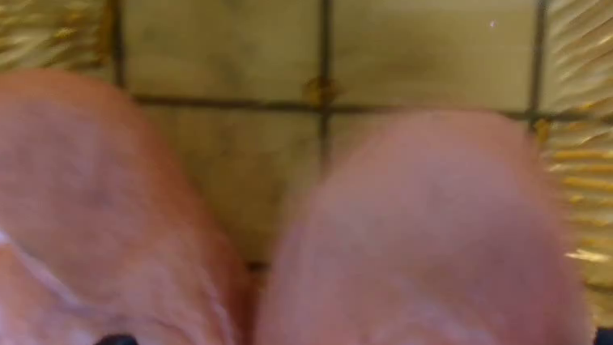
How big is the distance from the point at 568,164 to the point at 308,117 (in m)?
0.06

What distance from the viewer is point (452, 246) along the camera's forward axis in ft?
0.39

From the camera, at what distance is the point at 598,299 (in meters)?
0.17

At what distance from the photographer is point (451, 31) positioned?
6.52 inches

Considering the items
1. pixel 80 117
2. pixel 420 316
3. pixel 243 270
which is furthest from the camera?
pixel 243 270

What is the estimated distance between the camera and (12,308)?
0.446ft

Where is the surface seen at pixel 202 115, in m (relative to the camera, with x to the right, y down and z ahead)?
(-0.024, -0.013, 0.175)

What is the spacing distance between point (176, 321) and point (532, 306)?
64mm

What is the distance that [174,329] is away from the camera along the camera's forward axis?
0.450 feet

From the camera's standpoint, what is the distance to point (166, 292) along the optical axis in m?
0.14

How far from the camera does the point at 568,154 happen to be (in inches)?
6.61

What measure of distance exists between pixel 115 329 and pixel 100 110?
0.135ft

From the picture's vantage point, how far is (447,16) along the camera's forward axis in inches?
6.50

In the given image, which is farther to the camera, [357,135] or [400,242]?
[357,135]

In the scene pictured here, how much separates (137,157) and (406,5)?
0.07 metres

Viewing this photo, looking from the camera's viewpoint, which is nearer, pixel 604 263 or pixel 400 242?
pixel 400 242

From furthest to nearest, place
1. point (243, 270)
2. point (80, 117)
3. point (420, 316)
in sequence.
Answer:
1. point (243, 270)
2. point (80, 117)
3. point (420, 316)

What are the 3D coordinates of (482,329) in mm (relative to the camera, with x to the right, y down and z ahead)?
(28, 25, 116)

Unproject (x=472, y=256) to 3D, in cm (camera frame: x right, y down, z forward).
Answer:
(2.7, 1.4, 11.8)

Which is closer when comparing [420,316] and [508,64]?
[420,316]

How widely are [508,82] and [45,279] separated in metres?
0.11

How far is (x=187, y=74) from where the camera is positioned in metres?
0.17
